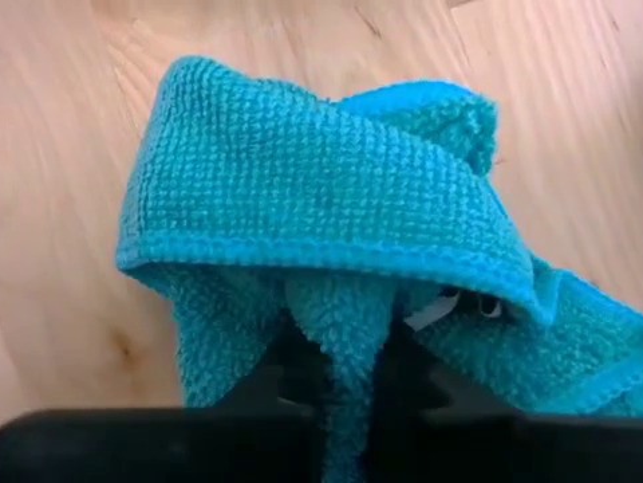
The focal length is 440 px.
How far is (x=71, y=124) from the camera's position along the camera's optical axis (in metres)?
0.10

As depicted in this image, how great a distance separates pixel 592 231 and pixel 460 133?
6.9 centimetres

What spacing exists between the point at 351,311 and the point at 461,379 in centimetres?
2.1

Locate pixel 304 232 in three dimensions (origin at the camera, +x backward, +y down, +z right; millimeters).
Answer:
(-75, -2, -3)

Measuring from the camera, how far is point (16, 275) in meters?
0.10

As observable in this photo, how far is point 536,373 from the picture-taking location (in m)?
0.09

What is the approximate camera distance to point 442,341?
95 millimetres

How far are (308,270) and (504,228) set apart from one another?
3.6 cm

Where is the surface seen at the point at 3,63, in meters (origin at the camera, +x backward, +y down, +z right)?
(-0.102, -0.044, -0.078)

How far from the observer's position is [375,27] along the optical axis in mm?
119

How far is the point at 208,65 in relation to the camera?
8.2 centimetres

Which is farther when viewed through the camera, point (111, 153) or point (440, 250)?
point (111, 153)

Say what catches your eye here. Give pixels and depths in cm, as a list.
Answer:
- teal towel (342, 315): 7.8 cm

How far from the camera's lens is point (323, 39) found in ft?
0.38

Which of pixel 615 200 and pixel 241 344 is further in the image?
pixel 615 200

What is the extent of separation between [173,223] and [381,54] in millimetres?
77

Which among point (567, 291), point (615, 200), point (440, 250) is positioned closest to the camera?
point (440, 250)

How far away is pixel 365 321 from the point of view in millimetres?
79
